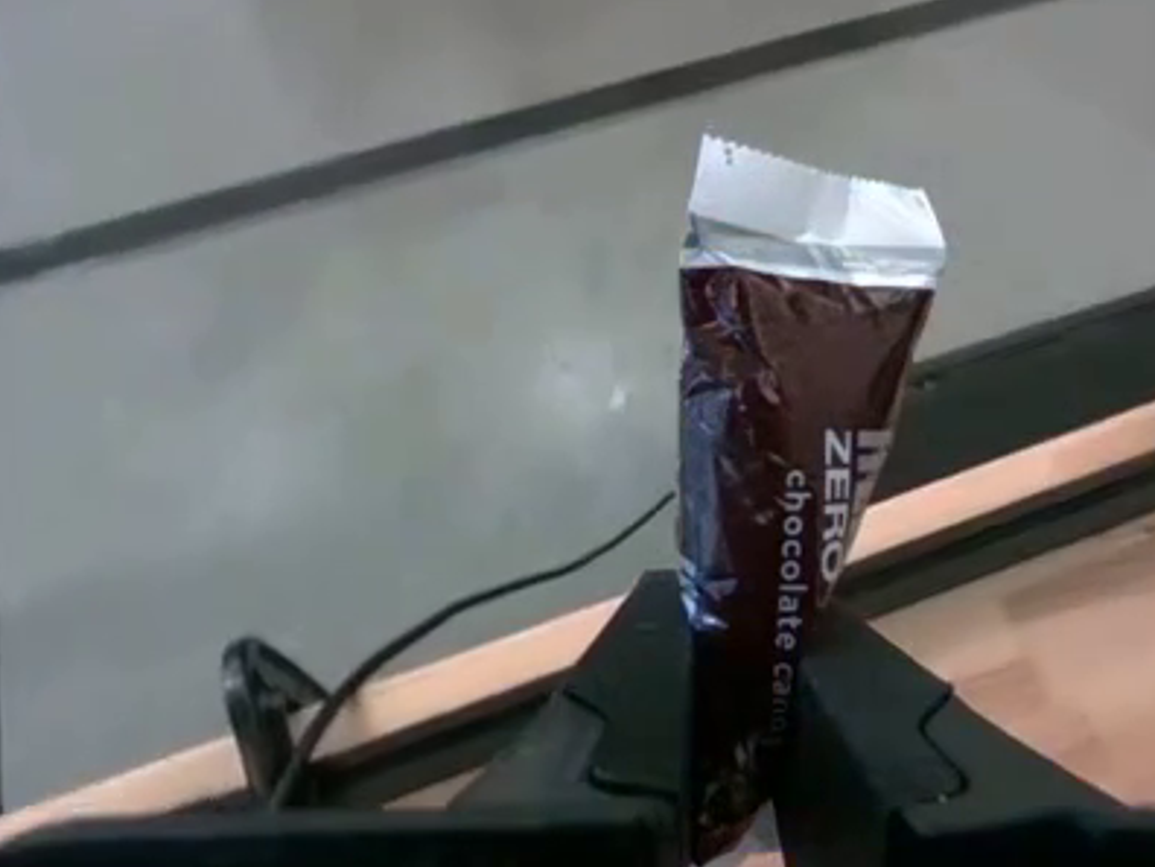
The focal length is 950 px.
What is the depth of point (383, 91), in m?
1.643
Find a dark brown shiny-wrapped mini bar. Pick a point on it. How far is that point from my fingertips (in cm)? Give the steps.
Where the fingertips would meet: pixel (728, 618), depth ~ 11.0 cm
Dark brown shiny-wrapped mini bar: pixel (812, 258), depth ~ 7.4 cm
Forward = object depth - fingertip depth = 7.4 - 11.0 = -3.6 cm
Right of the fingertips ~ 0.3 cm
Down from the fingertips ~ -3.4 cm
Total distance = sqrt(forward**2 + right**2 + down**2) = sqrt((-3.6)**2 + 0.3**2 + (-3.4)**2) = 5.0 cm
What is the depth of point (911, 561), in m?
0.358
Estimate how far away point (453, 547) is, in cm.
126.3
